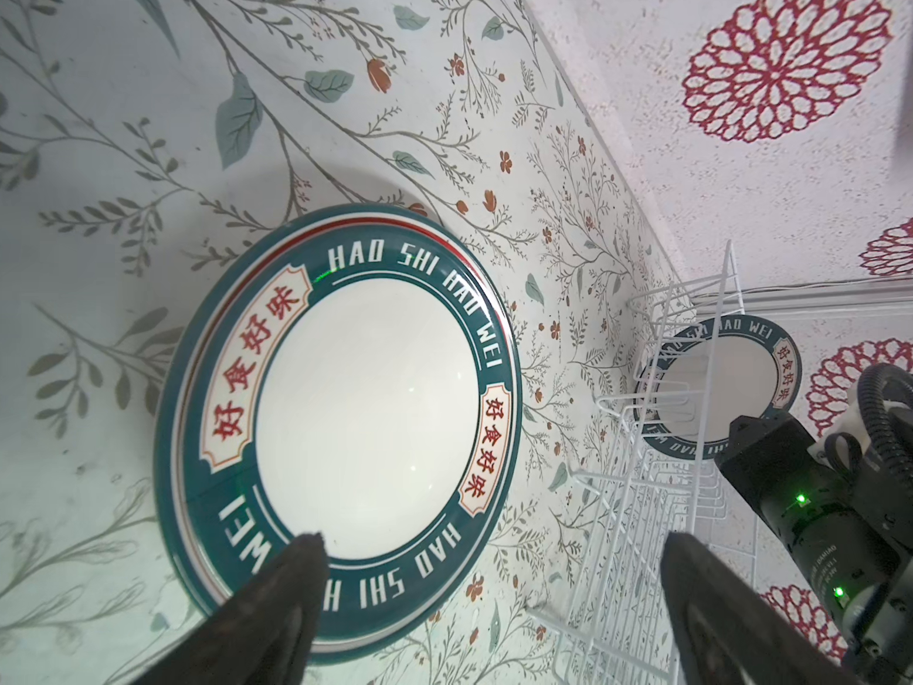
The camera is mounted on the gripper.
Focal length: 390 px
[INFO] axial distance tip to the round plate seen at (338, 422): 0.10 m.
[INFO] the round plate seen at (338, 422) L/R: Left.
